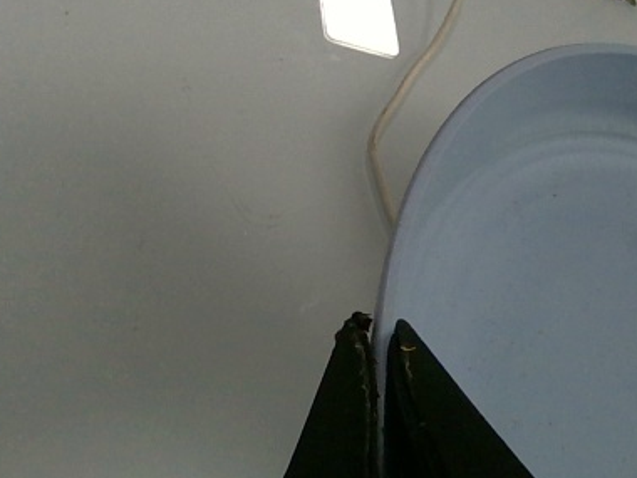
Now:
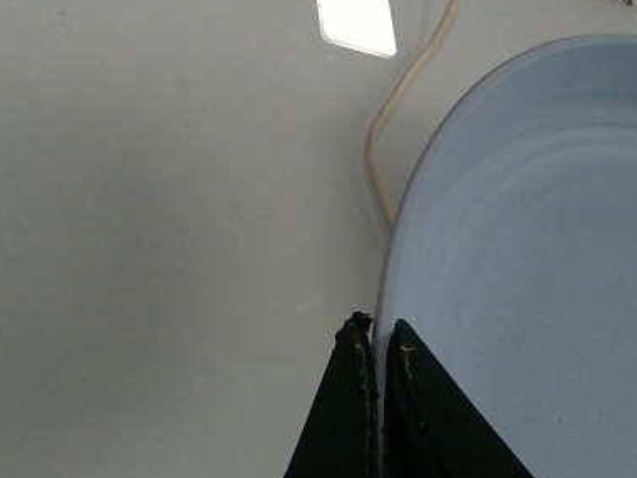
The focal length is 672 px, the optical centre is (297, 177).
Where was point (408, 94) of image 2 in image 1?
[410, 94]
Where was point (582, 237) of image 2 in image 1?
[585, 238]
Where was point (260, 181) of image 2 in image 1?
[263, 181]
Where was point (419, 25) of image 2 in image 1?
[422, 26]
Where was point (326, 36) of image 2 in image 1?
[328, 36]
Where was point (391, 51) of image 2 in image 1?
[394, 51]
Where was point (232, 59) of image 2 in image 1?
[235, 59]
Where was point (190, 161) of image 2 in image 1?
[193, 161]
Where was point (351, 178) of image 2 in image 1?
[353, 178]
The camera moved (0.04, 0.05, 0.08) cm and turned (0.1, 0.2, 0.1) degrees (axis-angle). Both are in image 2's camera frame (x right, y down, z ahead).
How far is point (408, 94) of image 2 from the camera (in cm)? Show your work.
In image 1: (410, 94)
Lens distortion: small
Without the rotation = (410, 94) rotated by (-0.1, -0.2, -0.1) degrees = (407, 95)
Disparity in x = 407 - 408 = -1 px, too small to triangulate
Estimated depth ~ 55.6 cm
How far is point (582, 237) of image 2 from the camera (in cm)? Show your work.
In image 1: (585, 238)
Lens distortion: small
Without the rotation = (585, 238) rotated by (-0.1, -0.2, -0.1) degrees = (582, 239)
Disparity in y = 239 - 237 = 2 px, too small to triangulate
Estimated depth ~ 14.8 cm
